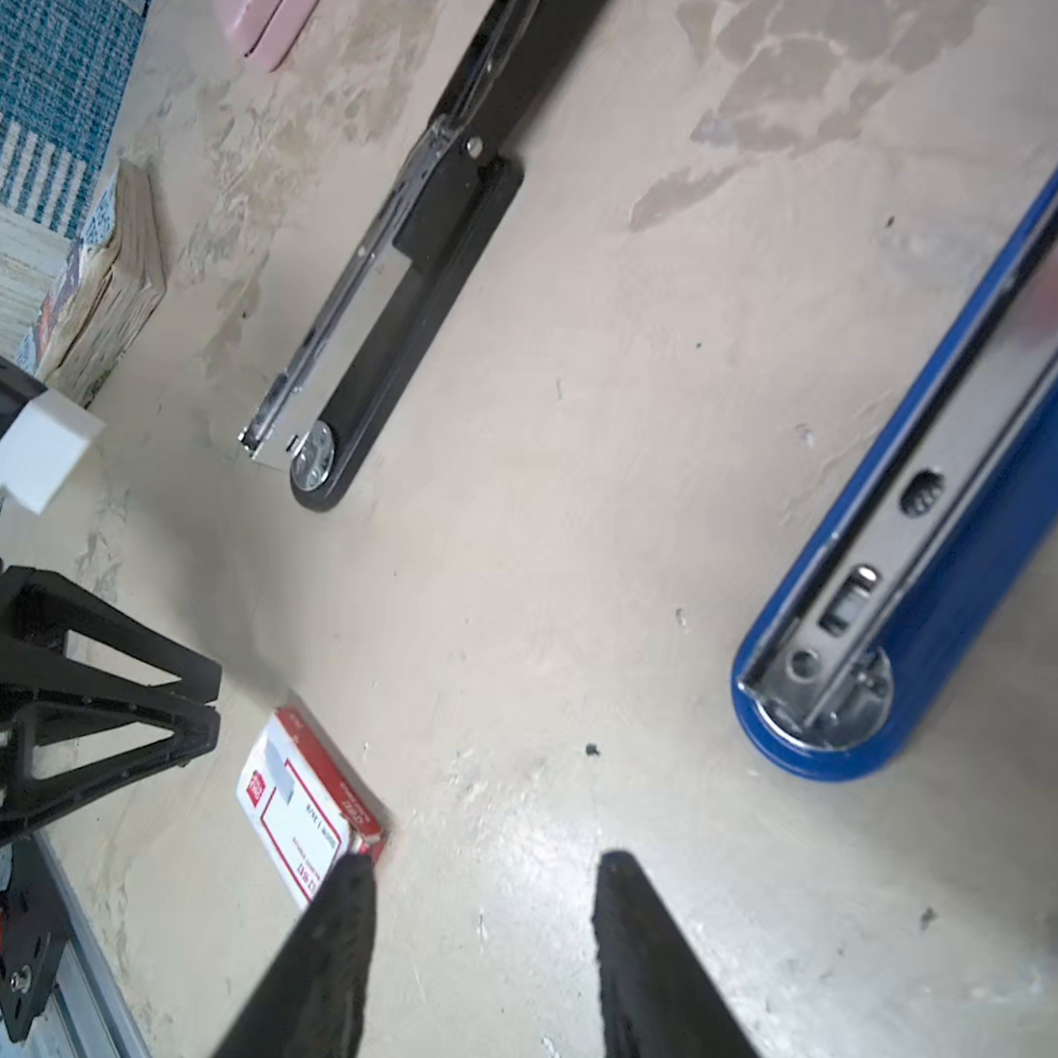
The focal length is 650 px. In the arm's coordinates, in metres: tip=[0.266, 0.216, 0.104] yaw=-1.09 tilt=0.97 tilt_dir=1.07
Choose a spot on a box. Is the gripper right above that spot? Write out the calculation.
Box: at (309, 816)
Spot straight below the gripper: (706, 827)
Error right in the picture ≈ -0.145 m
Error up in the picture ≈ -0.006 m
Picture right, in the arm's axes = (cos(yaw), sin(yaw)) = (cos(-1.09), sin(-1.09)) = (0.462, -0.887)
Picture up, in the arm's axes = (-sin(yaw), cos(yaw)) = (0.887, 0.462)
Move = error right · picture right + error up · picture up = -0.145 · (0.462, -0.887) + (-0.006) · (0.887, 0.462) = (-0.072, 0.126) m
New position = tip + move = (0.266, 0.216) + (-0.072, 0.126) = (0.194, 0.342) m
Distance to move = √((-0.072)² + 0.126²) = 0.145 m
Lined up (within 0.02 m)? 0.145 ≥ 0.02, so no
